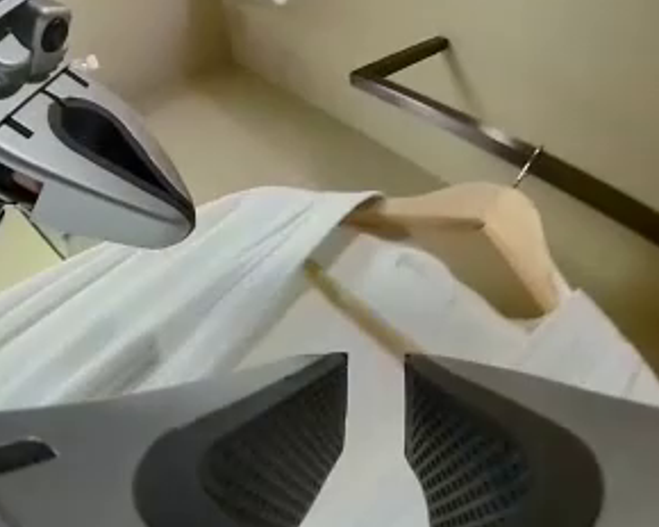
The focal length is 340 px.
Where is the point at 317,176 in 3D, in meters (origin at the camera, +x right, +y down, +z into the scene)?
(-0.028, -0.175, 0.686)

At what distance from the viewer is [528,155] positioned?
0.27 metres

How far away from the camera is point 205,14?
89.8 cm

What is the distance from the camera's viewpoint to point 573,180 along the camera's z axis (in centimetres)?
25.5

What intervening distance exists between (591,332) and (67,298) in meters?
0.39

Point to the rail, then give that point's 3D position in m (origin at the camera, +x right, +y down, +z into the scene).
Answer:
[657, 230], at (0.277, -0.013, 0.218)

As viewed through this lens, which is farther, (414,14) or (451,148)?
(451,148)

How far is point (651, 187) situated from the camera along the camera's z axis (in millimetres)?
343

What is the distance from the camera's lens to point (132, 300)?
269 millimetres

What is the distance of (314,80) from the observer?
785 mm

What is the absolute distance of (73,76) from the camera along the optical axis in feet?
0.51

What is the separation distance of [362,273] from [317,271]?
35mm

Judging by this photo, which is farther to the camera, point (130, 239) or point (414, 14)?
point (414, 14)

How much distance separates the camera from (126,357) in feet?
0.76

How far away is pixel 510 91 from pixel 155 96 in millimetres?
981

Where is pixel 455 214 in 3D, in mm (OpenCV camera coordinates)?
(101, -37, 262)

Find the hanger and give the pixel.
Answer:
(501, 212)

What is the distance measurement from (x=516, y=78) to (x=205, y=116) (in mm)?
756

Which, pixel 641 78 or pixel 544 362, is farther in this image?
pixel 641 78
